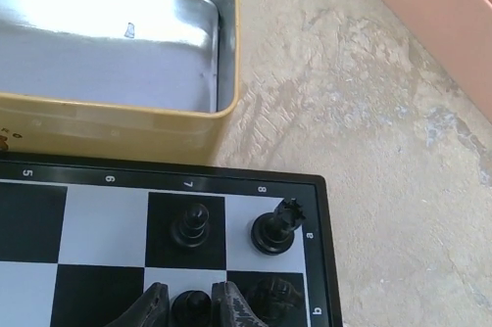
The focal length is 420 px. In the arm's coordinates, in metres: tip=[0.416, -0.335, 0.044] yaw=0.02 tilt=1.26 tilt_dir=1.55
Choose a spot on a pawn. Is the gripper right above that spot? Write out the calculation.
Pawn: pixel (189, 227)
Going straight down, the gripper lands at: (193, 299)
Gap right in the image ~ -0.002 m
Gap up in the image ~ 0.027 m
Image right, in the arm's axes = (cos(yaw), sin(yaw)) = (cos(0.02), sin(0.02)) = (1.000, 0.020)
Image up, in the arm's axes = (-sin(yaw), cos(yaw)) = (-0.020, 1.000)
Move = gap right * image right + gap up * image up = -0.002 * (1.000, 0.020) + 0.027 * (-0.020, 1.000) = (-0.003, 0.027) m
Goal = tip + move = (0.416, -0.335) + (-0.003, 0.027) = (0.413, -0.308) m
Length of the move = sqrt((-0.003)**2 + 0.027**2) = 0.027 m
Lined up (within 0.02 m)? 0.027 >= 0.02, so no
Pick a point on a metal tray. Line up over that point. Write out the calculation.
Metal tray: pixel (91, 42)
Going straight down, the gripper lands at: (193, 299)
Gap right in the image ~ -0.054 m
Gap up in the image ~ 0.129 m
Image right, in the arm's axes = (cos(yaw), sin(yaw)) = (cos(0.02), sin(0.02)) = (1.000, 0.020)
Image up, in the arm's axes = (-sin(yaw), cos(yaw)) = (-0.020, 1.000)
Move = gap right * image right + gap up * image up = -0.054 * (1.000, 0.020) + 0.129 * (-0.020, 1.000) = (-0.057, 0.128) m
Goal = tip + move = (0.416, -0.335) + (-0.057, 0.128) = (0.359, -0.207) m
Length of the move = sqrt((-0.057)**2 + 0.128**2) = 0.140 m
Lined up before the move (within 0.02 m)? 0.140 >= 0.02, so no
